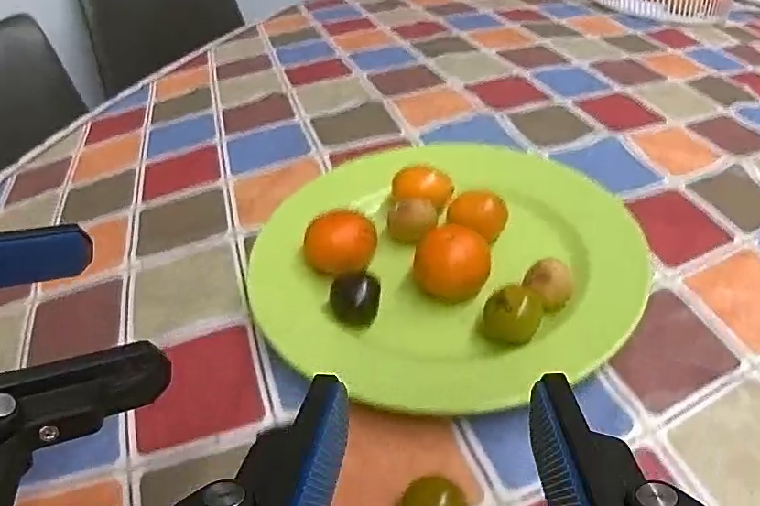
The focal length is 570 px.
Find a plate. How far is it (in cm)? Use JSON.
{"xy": [422, 360], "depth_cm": 25.9}
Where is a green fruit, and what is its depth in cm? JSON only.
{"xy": [514, 310], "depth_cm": 25.6}
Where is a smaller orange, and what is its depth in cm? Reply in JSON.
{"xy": [478, 211], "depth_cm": 31.9}
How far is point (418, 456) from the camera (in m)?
0.227
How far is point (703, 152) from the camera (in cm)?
42.6
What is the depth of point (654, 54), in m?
0.615
